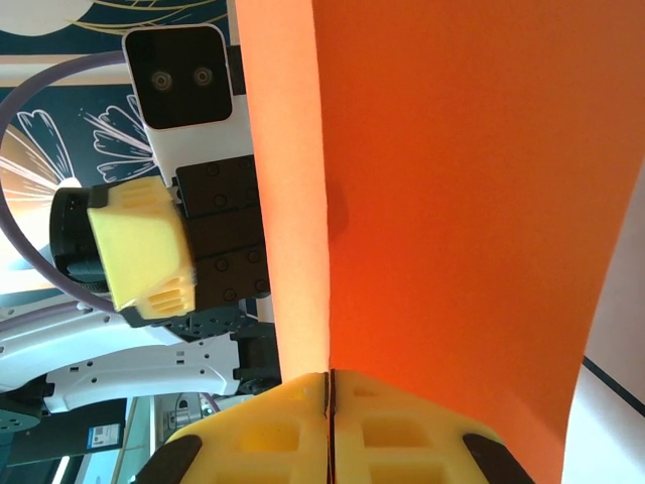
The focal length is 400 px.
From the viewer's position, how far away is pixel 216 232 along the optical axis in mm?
189

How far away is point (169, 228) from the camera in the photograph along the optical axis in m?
0.114

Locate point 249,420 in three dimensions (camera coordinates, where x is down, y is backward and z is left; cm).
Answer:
(3.1, -7.0, 1.3)

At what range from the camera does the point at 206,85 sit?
183 millimetres

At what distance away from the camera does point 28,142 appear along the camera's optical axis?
60.8 centimetres

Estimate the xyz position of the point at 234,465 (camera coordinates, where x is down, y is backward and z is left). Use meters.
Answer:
(0.032, -0.057, 0.013)

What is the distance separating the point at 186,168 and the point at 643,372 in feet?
0.622

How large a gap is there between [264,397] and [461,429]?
0.036 m

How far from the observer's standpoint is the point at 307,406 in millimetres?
72

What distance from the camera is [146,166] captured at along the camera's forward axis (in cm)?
67.4

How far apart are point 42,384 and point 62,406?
0.113 ft

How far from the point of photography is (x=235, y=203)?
191mm

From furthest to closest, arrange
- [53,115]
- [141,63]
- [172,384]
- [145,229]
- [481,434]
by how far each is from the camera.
[53,115]
[172,384]
[141,63]
[145,229]
[481,434]

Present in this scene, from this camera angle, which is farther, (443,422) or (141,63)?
(141,63)

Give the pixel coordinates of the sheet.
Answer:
(454, 202)

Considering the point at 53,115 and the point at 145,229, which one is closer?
the point at 145,229

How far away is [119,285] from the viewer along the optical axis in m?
0.121

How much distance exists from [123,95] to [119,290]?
2.050ft
